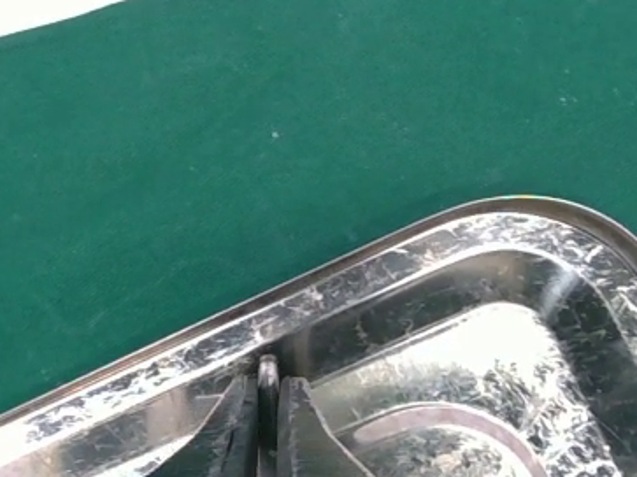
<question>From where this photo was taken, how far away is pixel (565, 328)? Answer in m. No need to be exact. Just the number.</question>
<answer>0.14</answer>
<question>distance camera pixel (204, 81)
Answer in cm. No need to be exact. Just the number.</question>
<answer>16</answer>
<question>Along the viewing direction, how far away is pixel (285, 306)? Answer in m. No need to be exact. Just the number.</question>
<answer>0.15</answer>
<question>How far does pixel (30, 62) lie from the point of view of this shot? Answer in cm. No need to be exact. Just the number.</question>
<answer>16</answer>
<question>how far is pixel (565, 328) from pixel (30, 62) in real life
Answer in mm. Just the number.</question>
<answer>134</answer>
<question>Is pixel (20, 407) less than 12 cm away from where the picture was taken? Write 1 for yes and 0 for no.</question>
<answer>0</answer>
